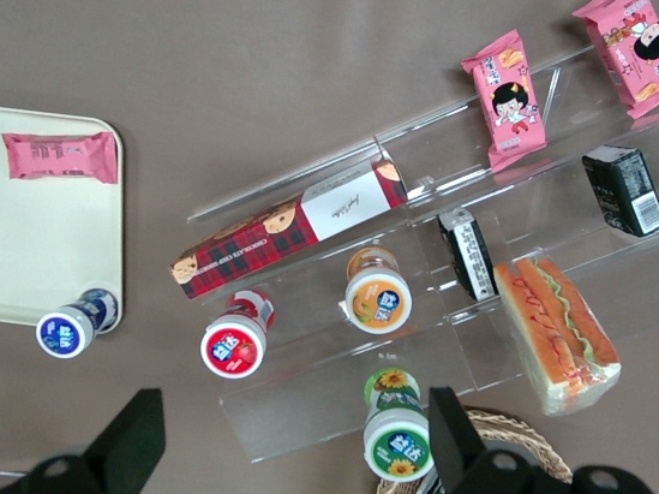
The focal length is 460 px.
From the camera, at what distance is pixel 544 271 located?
0.370m

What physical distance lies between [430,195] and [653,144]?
0.217m

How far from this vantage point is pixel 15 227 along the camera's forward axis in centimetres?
56.0

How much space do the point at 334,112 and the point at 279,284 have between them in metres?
0.198

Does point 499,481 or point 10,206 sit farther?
point 10,206

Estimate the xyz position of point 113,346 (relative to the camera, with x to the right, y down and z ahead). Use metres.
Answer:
(-0.279, 0.129, 0.599)

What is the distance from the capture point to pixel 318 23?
0.483 meters

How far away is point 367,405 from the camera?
16.75 inches

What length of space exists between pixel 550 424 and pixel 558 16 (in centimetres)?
48.8

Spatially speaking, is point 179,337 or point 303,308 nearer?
point 303,308

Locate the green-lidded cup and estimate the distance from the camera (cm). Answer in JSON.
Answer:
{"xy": [399, 438], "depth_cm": 34.6}

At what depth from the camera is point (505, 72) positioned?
0.427m

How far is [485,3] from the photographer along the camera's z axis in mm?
470

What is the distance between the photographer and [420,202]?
0.526 meters

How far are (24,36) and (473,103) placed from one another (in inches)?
19.72

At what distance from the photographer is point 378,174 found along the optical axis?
1.359 feet

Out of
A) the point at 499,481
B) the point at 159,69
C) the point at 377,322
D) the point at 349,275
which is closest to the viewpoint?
the point at 499,481

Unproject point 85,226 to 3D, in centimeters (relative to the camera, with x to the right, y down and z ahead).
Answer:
(-29.4, -2.5, 55.5)
